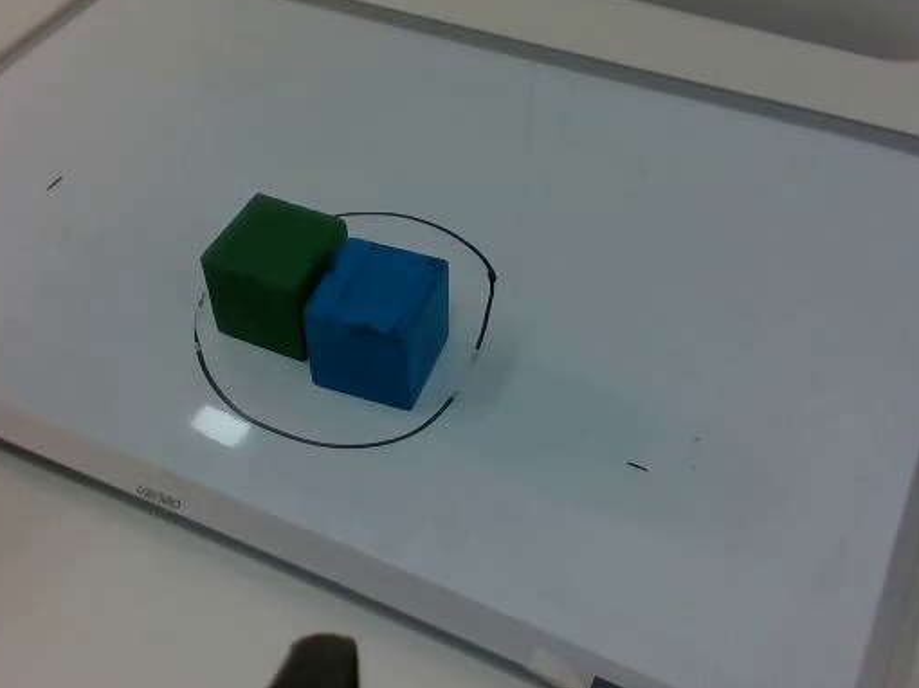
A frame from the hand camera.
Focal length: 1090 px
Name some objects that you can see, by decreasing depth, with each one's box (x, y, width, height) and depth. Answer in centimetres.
green cube: [200, 195, 146, 165]; 47.9 cm
blue cube: [305, 238, 144, 171]; 45.2 cm

